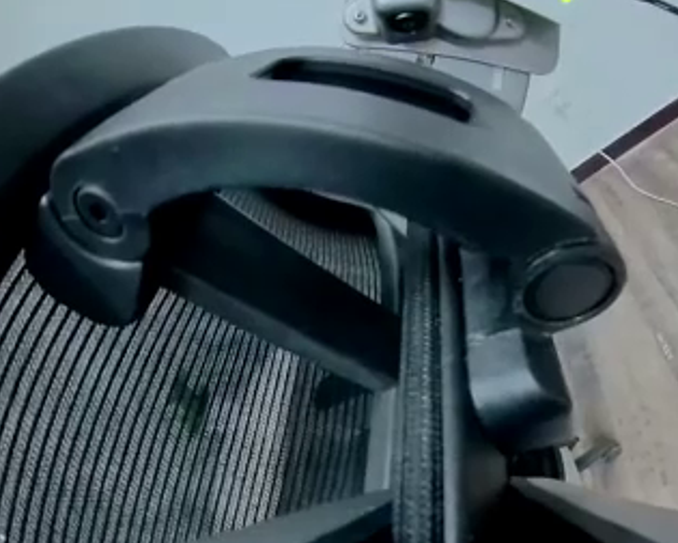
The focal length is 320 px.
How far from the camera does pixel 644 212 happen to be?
803 mm

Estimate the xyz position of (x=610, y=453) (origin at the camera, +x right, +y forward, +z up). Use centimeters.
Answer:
(69.5, 56.6, -48.2)

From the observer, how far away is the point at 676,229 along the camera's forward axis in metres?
0.67

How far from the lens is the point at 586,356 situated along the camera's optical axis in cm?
77.6

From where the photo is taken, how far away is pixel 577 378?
2.519 ft

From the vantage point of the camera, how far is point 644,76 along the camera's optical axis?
31.10 inches

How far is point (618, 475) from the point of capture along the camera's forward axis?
0.52 meters

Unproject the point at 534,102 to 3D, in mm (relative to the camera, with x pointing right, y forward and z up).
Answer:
(661, 1009, 661)

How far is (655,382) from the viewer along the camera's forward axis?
0.55 metres

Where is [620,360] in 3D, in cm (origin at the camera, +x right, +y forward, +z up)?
(79.3, 66.7, -23.9)

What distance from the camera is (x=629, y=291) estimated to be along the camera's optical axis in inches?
29.07

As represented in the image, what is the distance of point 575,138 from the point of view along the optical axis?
40.70 inches
